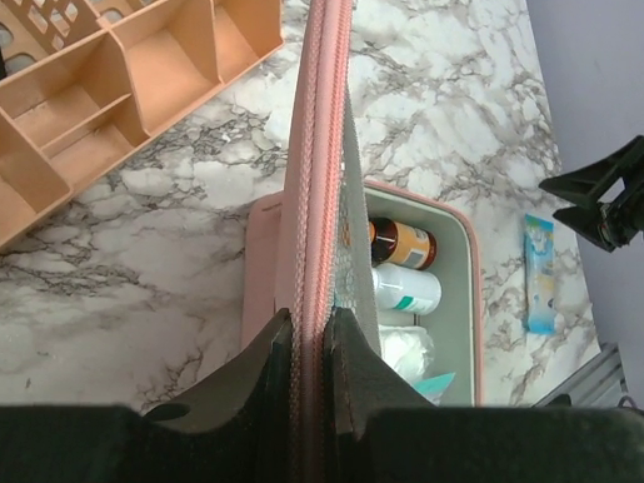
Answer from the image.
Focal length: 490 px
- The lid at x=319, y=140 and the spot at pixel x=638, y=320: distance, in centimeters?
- 89.0 centimeters
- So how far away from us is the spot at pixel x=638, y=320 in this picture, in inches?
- 32.2 inches
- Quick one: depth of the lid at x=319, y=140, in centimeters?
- 13.5 centimeters
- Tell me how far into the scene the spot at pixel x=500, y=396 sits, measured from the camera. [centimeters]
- 62.9 centimeters
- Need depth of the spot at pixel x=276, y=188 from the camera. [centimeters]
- 45.9 centimeters
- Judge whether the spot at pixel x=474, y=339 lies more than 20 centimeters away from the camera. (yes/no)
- yes
